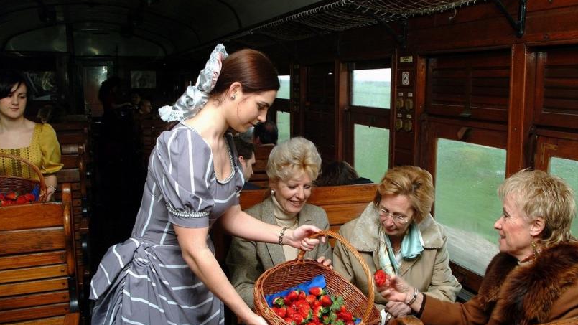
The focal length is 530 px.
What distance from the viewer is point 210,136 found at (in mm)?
1960

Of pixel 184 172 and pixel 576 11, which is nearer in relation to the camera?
pixel 184 172

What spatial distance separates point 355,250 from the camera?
7.13 feet

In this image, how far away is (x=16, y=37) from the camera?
1561cm

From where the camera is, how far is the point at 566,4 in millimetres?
2918

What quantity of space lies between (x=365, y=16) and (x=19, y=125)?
2.98 meters

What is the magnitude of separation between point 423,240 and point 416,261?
0.40 feet

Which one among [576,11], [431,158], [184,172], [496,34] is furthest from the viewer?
[431,158]

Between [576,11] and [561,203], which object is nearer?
[561,203]

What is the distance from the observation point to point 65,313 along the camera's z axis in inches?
118

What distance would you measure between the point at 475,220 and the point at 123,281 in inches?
114

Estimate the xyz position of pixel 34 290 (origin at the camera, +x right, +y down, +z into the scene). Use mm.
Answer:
(-1385, 699, 2919)

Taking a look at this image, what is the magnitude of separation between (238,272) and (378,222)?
0.82 m

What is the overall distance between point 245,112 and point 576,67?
212 cm

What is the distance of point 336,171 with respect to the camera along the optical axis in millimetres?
4002

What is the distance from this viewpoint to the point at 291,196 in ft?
9.78

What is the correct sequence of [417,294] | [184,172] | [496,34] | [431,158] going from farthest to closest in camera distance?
[431,158] → [496,34] → [417,294] → [184,172]

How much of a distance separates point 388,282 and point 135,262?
108cm

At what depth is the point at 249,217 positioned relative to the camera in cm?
244

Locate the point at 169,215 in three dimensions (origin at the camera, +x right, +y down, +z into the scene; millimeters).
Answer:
(-432, 191, 1923)

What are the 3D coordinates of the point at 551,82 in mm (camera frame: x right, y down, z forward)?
(1589, -486, 3180)

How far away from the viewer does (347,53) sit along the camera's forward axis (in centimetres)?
583

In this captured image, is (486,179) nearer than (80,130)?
Yes
